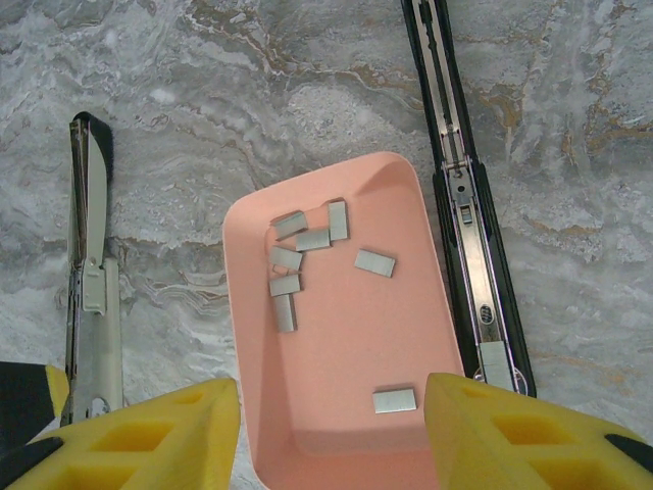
Horizontal side of the fingertips where the staples seen at (x=313, y=239) appears: left
Vertical direction of the salmon-pink tray seen at (x=337, y=337) from the staples seen at (x=313, y=239) in the frame: down
